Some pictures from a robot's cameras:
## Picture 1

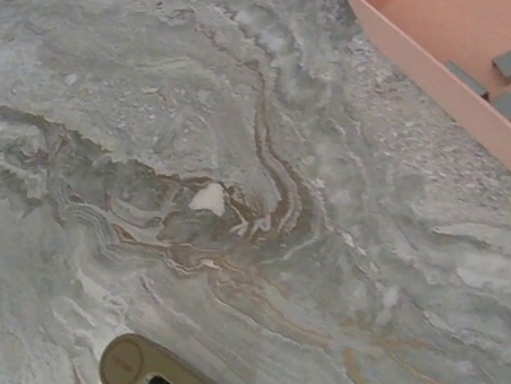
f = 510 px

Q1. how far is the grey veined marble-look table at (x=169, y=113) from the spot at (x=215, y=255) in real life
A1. A string stretched from the spot at (x=215, y=255) to the grey veined marble-look table at (x=169, y=113) would measure 10.8 cm.

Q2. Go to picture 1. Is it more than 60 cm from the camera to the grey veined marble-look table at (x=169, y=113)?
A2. No.

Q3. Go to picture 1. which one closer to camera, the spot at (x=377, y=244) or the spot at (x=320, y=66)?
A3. In the depth comparison of the spot at (x=377, y=244) and the spot at (x=320, y=66), the closer one is the spot at (x=377, y=244).

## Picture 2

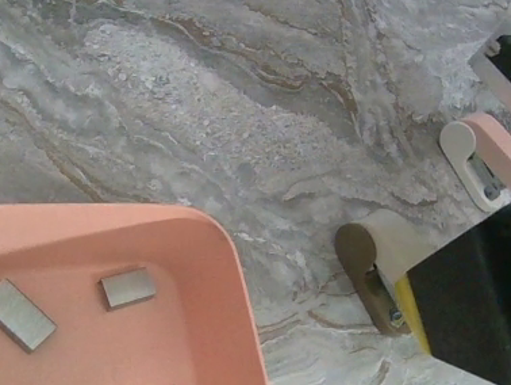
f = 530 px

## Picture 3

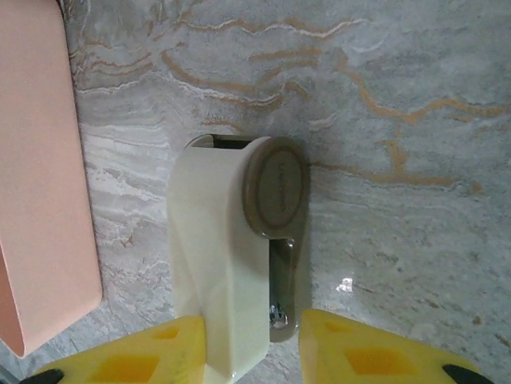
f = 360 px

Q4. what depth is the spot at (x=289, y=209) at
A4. The spot at (x=289, y=209) has a depth from the camera of 9.5 cm.

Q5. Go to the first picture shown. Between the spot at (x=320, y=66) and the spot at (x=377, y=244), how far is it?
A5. Measured point to point, the spot at (x=377, y=244) and the spot at (x=320, y=66) are 11.2 cm apart.

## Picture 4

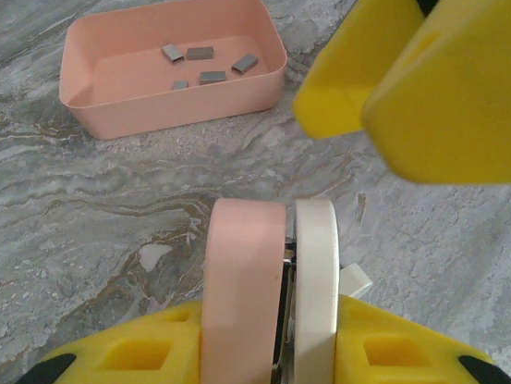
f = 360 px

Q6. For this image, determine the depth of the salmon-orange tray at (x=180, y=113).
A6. Measured from the camera, the salmon-orange tray at (x=180, y=113) is 29.4 cm away.

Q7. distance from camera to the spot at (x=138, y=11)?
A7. Along the camera's viewing axis, the spot at (x=138, y=11) is 34.2 cm out.

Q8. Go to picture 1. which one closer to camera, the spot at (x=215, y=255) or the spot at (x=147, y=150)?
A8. Measured from the camera, the closer of the spot at (x=215, y=255) and the spot at (x=147, y=150) is the spot at (x=215, y=255).

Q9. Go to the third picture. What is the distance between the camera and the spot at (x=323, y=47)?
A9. From where the picture was taken, the spot at (x=323, y=47) is about 9.0 cm away.

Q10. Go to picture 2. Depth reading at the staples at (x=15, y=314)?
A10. The staples at (x=15, y=314) appears at a camera distance of 18.7 cm.

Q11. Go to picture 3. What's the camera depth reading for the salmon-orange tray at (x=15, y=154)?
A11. The salmon-orange tray at (x=15, y=154) appears at a camera distance of 14.8 cm.

